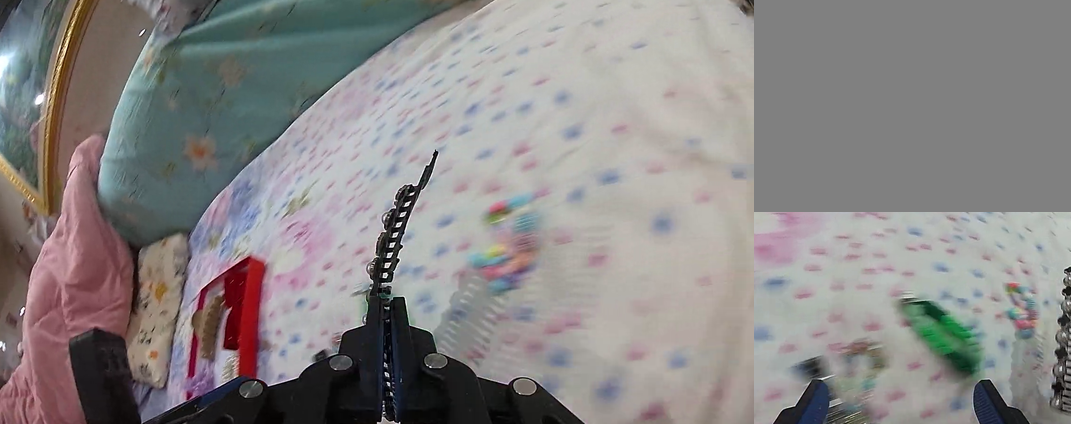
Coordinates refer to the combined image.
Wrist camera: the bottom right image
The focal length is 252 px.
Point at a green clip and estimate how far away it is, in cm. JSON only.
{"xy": [945, 335], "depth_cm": 20.0}
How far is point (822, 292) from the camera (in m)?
0.199
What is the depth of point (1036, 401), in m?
0.204
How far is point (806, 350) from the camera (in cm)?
17.9
